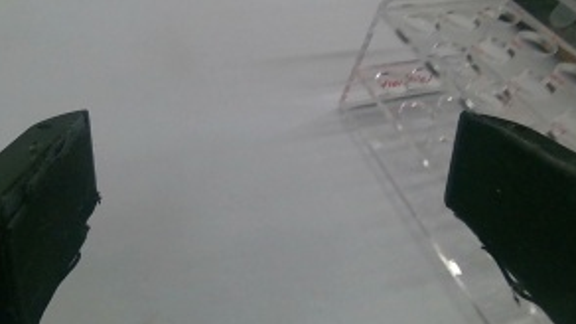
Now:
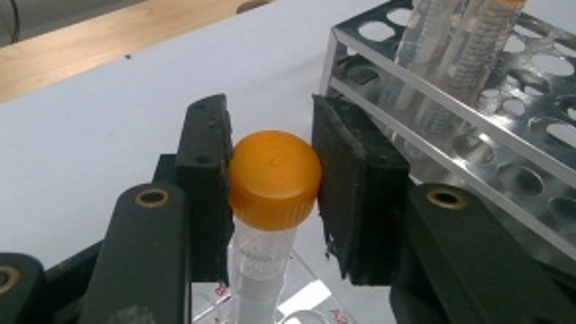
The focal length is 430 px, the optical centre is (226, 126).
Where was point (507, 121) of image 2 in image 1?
out of view
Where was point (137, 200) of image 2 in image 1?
on the gripper
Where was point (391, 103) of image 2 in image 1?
out of view
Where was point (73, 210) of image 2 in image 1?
[314, 14]
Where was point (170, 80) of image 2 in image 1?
out of view
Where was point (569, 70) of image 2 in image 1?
out of view
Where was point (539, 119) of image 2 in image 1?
out of view
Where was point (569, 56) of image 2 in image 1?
out of view
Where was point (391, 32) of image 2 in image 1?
out of view
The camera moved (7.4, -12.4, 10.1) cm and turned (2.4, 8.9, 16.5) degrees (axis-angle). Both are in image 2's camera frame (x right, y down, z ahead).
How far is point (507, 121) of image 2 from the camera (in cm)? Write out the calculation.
Same point in image 1: out of view, so can't triangulate
Estimated depth: about 17.8 cm
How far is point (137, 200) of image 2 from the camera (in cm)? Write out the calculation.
Same point in image 1: it moves with the camera, so can't triangulate
Estimated depth: about 6.9 cm
